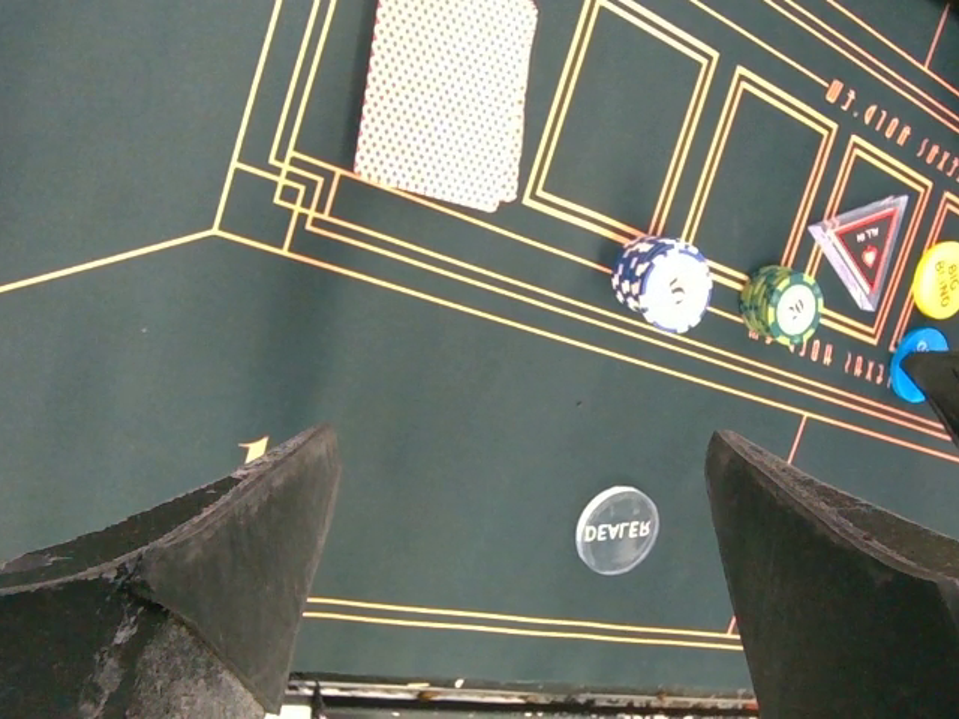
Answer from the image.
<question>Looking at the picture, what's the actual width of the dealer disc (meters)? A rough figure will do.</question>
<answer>0.05</answer>
